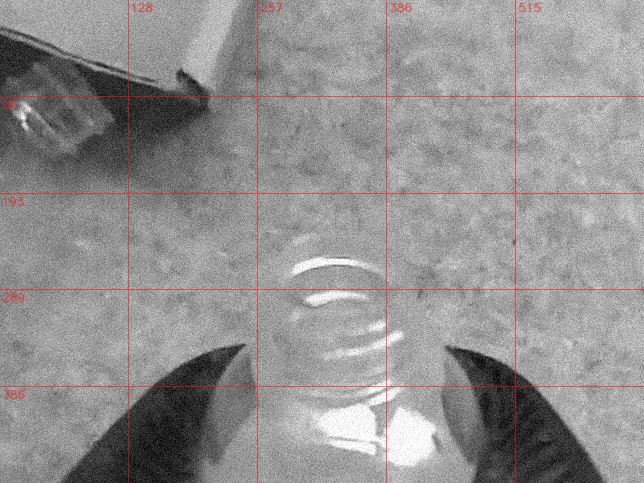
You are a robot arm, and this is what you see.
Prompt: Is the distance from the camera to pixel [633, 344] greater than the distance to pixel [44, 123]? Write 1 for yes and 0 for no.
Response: 1

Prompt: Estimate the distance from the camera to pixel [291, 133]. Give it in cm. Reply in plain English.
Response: About 17.3 centimetres.

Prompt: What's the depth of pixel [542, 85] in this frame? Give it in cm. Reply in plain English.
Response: Roughly 17.6 centimetres from the viewpoint.

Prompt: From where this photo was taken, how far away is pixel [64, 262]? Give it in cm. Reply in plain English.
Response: The depth is 17.2 centimetres.

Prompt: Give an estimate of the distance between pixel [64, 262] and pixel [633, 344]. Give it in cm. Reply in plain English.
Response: Approximately 14.8 centimetres.

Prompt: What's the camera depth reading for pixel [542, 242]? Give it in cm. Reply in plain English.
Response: About 17.9 centimetres from the camera.

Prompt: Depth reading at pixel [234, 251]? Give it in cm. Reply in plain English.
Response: Maybe 17.4 centimetres.

